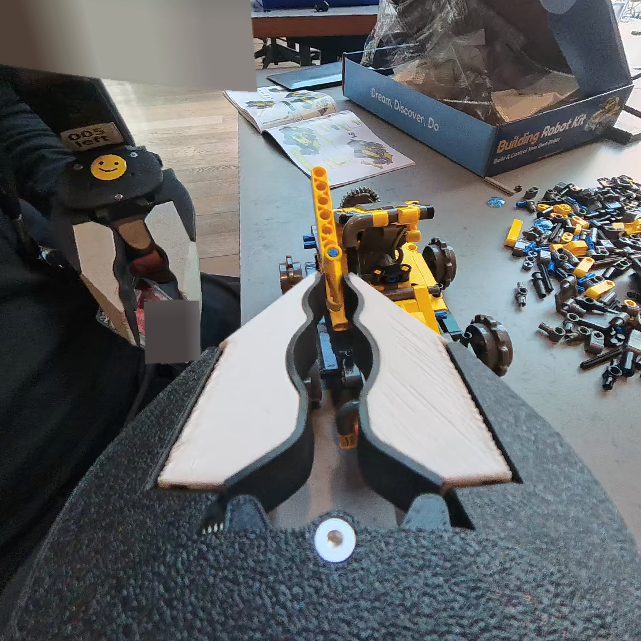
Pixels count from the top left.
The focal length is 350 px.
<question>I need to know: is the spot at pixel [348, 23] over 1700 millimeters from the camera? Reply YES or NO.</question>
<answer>NO.</answer>
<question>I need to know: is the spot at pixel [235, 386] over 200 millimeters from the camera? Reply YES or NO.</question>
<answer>NO.</answer>
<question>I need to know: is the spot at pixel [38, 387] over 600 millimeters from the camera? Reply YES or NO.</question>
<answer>NO.</answer>
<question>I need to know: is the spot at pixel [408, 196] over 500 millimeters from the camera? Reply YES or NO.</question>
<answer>NO.</answer>
